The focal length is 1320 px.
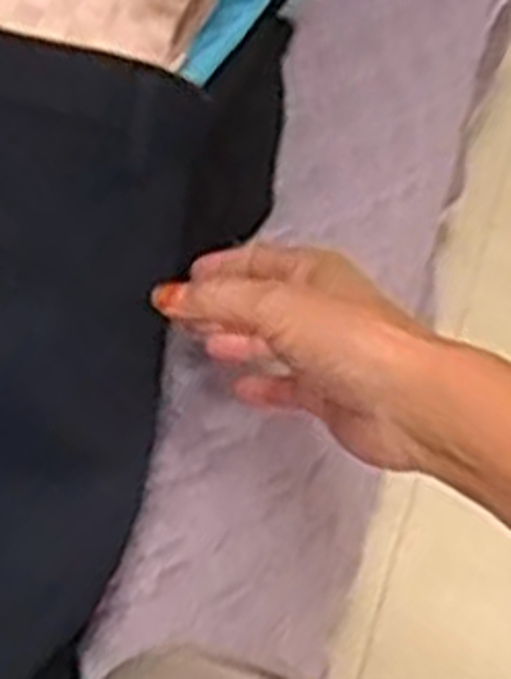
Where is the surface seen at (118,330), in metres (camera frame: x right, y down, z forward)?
(-0.063, -0.005, 0.612)

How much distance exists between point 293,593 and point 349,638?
0.964ft

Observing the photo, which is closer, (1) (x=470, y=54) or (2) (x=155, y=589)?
(2) (x=155, y=589)

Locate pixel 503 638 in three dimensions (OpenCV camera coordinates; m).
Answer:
(0.174, 0.210, 0.930)

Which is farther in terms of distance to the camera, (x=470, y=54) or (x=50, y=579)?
(x=470, y=54)

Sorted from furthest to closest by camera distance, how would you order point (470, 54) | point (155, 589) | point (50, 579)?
point (470, 54) → point (155, 589) → point (50, 579)

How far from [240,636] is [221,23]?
30.7 cm

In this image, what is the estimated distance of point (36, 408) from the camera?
56.1 centimetres

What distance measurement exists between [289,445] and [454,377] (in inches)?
8.35

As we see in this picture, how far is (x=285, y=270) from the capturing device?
0.505m

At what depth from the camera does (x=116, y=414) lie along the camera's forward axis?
1.946 ft

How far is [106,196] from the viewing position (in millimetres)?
598

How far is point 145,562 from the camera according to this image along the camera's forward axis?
0.614 meters

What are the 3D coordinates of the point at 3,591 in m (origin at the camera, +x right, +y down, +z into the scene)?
(-0.101, 0.101, 0.540)

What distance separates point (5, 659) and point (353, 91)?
0.408m

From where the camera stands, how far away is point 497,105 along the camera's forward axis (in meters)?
1.396

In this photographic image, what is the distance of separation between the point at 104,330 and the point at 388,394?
0.164 m

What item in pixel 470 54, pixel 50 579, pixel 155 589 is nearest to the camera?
pixel 50 579

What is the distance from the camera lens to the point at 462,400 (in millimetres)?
481

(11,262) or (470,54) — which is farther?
(470,54)

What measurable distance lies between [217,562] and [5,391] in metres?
0.144

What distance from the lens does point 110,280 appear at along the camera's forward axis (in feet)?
1.981

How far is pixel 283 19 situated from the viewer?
30.50 inches
